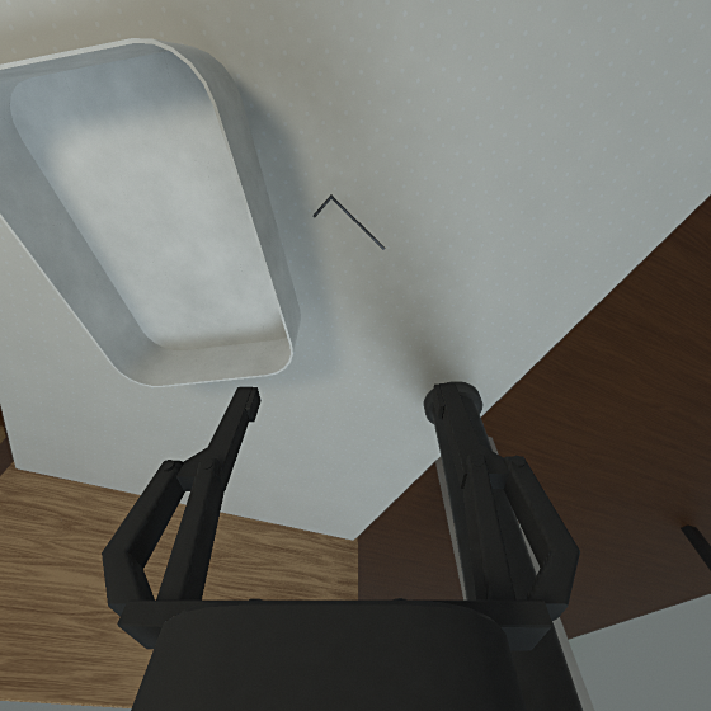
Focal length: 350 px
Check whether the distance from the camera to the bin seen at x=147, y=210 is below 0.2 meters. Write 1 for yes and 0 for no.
0
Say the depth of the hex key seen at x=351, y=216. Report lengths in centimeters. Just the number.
38.1
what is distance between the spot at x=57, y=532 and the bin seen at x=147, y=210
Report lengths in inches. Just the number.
25.1
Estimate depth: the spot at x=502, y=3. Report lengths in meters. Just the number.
0.280
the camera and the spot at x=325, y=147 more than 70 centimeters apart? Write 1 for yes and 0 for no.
0
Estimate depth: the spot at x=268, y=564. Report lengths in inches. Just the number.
29.7
